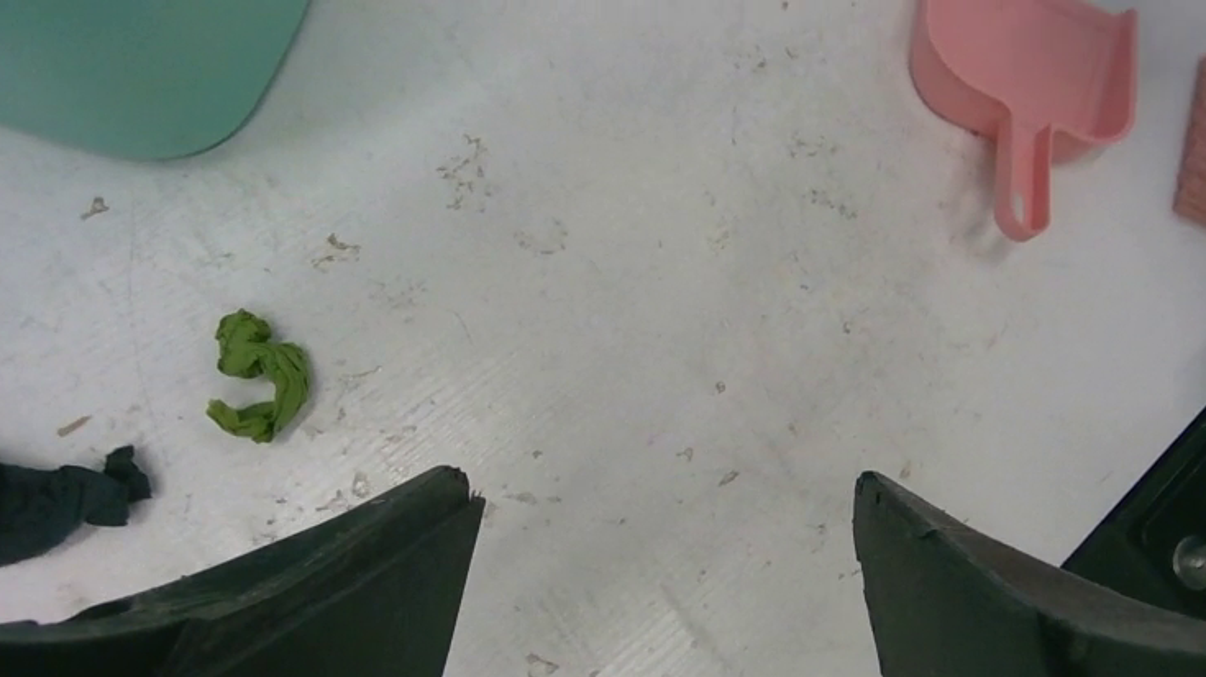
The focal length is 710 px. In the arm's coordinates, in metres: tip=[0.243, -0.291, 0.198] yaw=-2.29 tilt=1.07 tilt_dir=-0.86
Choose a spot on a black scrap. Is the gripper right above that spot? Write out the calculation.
Black scrap: pixel (56, 500)
Spot straight below the gripper: (576, 504)
Offset right in the picture ≈ -0.202 m
Offset up in the picture ≈ -0.003 m
Picture right, in the arm's axes = (cos(yaw), sin(yaw)) = (cos(-2.29), sin(-2.29)) = (-0.659, -0.752)
Picture up, in the arm's axes = (-sin(yaw), cos(yaw)) = (0.752, -0.659)
Move = offset right × picture right + offset up × picture up = -0.202 × (-0.659, -0.752) + (-0.003) × (0.752, -0.659) = (0.131, 0.154) m
New position = tip + move = (0.243, -0.291) + (0.131, 0.154) = (0.374, -0.137) m
Distance to move = √(0.131² + 0.154²) = 0.202 m
Lined up (within 0.02 m)? 0.202 ≥ 0.02, so no
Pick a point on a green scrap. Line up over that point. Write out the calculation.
Green scrap: pixel (263, 366)
Spot straight below the gripper: (576, 504)
Offset right in the picture ≈ -0.130 m
Offset up in the picture ≈ 0.052 m
Picture right, in the arm's axes = (cos(yaw), sin(yaw)) = (cos(-2.29), sin(-2.29)) = (-0.659, -0.752)
Picture up, in the arm's axes = (-sin(yaw), cos(yaw)) = (0.752, -0.659)
Move = offset right × picture right + offset up × picture up = -0.130 × (-0.659, -0.752) + 0.052 × (0.752, -0.659) = (0.125, 0.063) m
New position = tip + move = (0.243, -0.291) + (0.125, 0.063) = (0.368, -0.228) m
Distance to move = √(0.125² + 0.063²) = 0.140 m
Lined up before moving (within 0.02 m)? 0.140 ≥ 0.02, so no
